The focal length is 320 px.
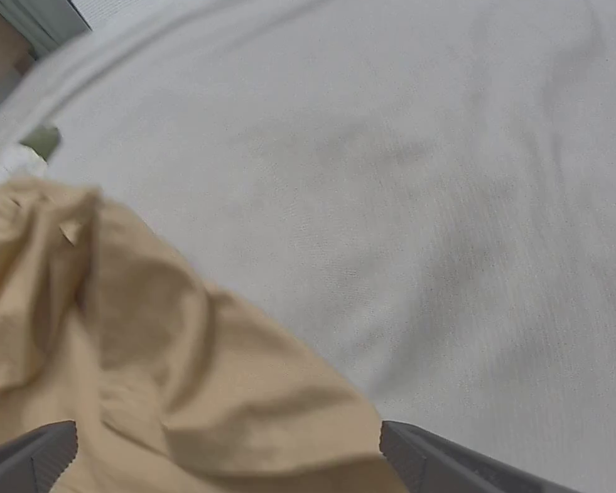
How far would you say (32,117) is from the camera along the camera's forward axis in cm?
51.9

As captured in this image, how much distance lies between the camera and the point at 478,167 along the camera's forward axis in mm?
203

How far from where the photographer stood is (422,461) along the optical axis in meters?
0.07

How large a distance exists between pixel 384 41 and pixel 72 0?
1.30 meters

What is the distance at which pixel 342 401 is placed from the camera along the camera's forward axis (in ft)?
0.45

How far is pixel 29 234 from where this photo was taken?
0.19 meters

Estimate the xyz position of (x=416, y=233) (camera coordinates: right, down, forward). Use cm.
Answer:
(6.3, -0.8, 19.0)

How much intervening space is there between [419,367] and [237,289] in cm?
11.3

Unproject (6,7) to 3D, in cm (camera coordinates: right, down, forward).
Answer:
(-103.6, -93.1, 70.2)

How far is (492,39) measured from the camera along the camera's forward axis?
28.0cm

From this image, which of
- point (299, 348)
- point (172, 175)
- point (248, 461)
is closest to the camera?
point (248, 461)

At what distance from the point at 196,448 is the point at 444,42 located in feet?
1.26

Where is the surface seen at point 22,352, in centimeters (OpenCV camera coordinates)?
(-19.7, 7.5, 16.4)

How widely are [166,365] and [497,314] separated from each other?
17.6 centimetres

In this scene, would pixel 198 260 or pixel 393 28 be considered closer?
pixel 198 260

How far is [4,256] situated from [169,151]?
7.11 inches

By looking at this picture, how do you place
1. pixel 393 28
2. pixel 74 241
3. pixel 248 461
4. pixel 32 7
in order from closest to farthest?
pixel 248 461 → pixel 74 241 → pixel 393 28 → pixel 32 7

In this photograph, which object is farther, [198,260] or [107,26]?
[107,26]

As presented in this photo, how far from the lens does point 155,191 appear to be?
26.8 cm

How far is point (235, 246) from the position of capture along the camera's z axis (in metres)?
0.22

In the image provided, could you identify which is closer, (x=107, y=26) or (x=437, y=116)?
(x=437, y=116)

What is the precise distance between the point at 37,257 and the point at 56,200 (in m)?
0.06

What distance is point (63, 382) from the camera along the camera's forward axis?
17.3 cm
